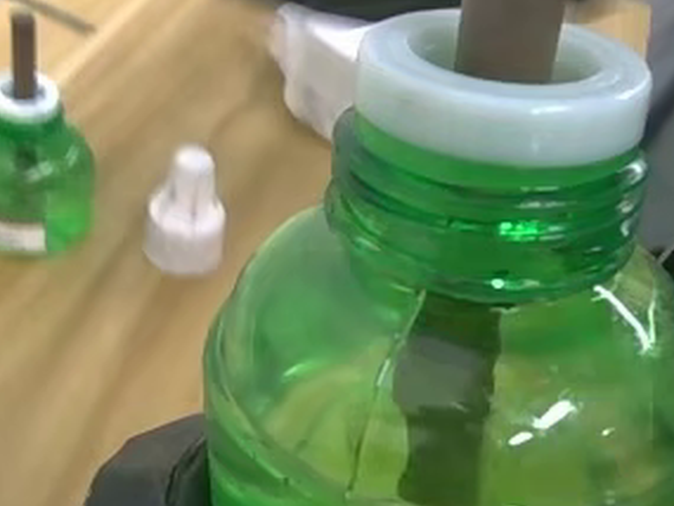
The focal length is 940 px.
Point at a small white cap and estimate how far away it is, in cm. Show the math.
Location: (183, 202)
Opposite edges: (185, 145), (185, 275)
Span in pixels = 275 - 145 = 130 px
Physical span ≈ 4.3 cm
Depth = focal length × physical span / span in pixels = 940 × 4.3 / 130 = 31.1 cm
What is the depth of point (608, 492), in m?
0.071
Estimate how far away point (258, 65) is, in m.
0.413
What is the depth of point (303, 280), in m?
0.074
